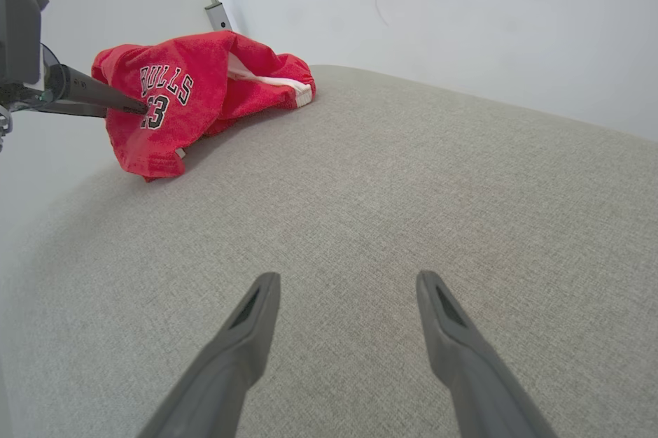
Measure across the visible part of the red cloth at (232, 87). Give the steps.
Actual size ≈ 19.9 cm
Edge pixels: (105, 122), (307, 67)
Size in the image = sqrt((307 - 105)^2 + (122 - 67)^2) = 209 px
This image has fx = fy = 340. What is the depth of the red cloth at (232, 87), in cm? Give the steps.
Distance from the camera = focal length * actual size / size in the image = 340 * 19.9 / 209 = 32.4 cm
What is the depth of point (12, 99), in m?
0.224
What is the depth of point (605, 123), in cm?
39.3
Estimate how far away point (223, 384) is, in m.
0.068
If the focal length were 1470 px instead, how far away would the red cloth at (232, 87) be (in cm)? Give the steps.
Distance from the camera = focal length * actual size / size in the image = 1470 * 19.9 / 209 = 140.0 cm
